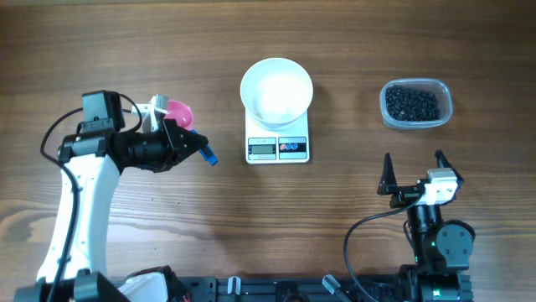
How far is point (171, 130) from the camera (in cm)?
67.1
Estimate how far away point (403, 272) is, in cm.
71.3
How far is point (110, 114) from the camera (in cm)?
62.1
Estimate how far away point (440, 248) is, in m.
0.58
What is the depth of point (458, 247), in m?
0.58
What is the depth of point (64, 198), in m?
0.48
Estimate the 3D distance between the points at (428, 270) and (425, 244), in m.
0.04
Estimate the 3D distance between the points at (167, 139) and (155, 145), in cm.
2.3
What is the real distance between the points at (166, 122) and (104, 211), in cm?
21.5
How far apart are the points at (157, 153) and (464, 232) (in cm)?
51.7
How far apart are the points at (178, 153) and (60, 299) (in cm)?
30.4
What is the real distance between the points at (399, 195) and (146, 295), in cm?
45.7
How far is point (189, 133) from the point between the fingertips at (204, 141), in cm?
3.9
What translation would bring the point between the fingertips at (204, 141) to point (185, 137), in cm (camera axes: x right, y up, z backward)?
-3.4, 0.6, 1.9
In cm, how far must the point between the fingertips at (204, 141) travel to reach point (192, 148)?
4.6
